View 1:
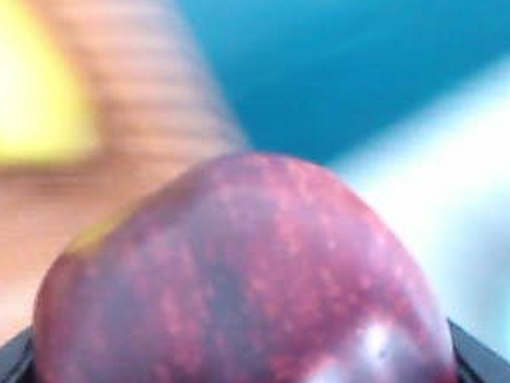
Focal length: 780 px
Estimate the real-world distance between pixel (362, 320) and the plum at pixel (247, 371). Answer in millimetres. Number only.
15
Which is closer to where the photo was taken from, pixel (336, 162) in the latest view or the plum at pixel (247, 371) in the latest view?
plum at pixel (247, 371) in the latest view
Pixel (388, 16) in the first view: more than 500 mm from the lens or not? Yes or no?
no
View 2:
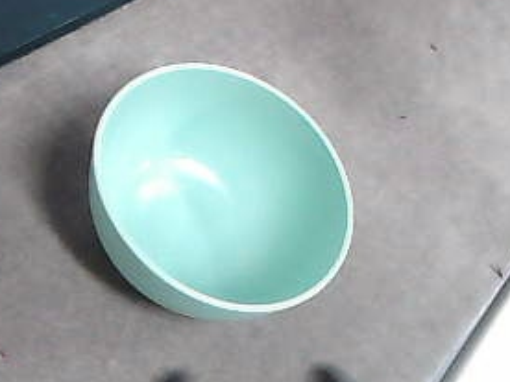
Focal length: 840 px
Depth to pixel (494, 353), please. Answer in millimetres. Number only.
452
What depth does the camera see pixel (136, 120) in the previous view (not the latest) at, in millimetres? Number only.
259
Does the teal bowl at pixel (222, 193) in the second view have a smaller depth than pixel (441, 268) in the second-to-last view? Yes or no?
no
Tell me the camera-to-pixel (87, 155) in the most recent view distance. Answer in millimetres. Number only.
399
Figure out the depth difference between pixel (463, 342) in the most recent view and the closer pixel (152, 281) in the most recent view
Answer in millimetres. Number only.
107
